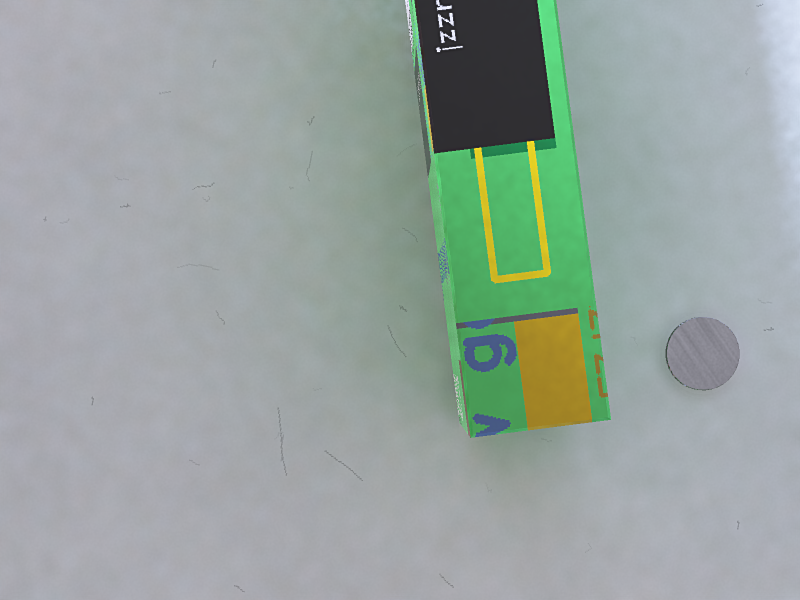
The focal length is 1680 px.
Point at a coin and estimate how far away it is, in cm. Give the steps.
Pixel: (702, 353)
Edges: (665, 353), (739, 353)
Apparent span = 739 - 665 = 74 px
Real span: about 2.3 cm
Depth = focal length * real span / apparent span = 1680 * 2.3 / 74 = 52.2 cm
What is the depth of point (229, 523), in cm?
51.6
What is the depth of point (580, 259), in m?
0.43
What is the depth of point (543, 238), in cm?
43.5
